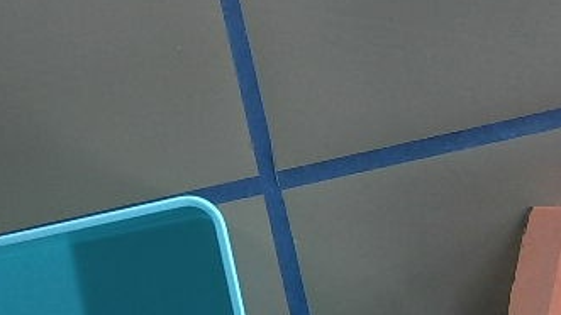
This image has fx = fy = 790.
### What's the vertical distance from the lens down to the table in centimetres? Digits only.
40.8

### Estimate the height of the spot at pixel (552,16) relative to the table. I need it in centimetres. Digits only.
0.0

